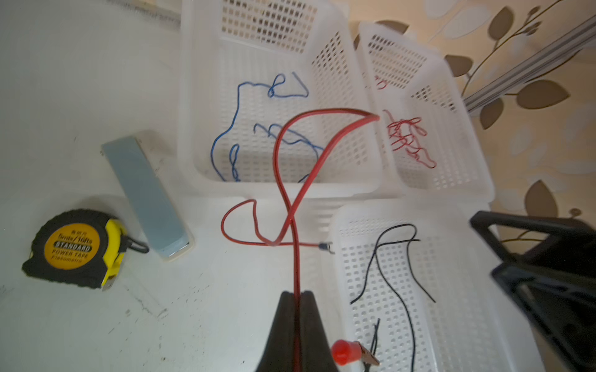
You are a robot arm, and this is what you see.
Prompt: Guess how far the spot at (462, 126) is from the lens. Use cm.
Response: Approx. 44.6 cm.

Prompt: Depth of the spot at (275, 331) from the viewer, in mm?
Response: Approx. 70 mm.

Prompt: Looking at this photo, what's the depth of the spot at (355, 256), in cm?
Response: Approx. 35.6 cm.

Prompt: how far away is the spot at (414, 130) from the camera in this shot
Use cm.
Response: Approx. 52.9 cm.

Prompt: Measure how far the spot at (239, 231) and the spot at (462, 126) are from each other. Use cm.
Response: Approx. 49.6 cm.

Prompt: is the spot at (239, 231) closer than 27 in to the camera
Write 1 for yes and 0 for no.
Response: 1

